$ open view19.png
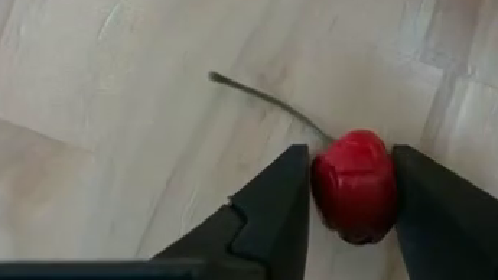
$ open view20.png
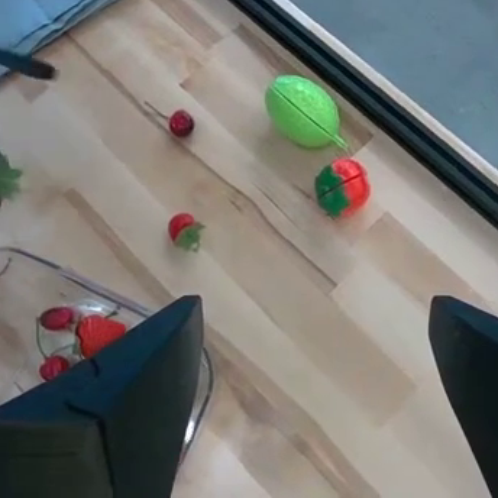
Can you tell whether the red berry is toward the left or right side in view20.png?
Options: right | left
left
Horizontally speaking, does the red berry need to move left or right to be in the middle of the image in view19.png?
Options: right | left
left
